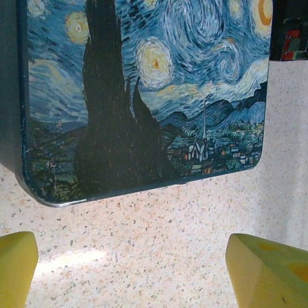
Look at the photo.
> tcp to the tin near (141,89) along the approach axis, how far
about 48 millimeters
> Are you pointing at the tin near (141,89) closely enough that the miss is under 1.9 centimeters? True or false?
false
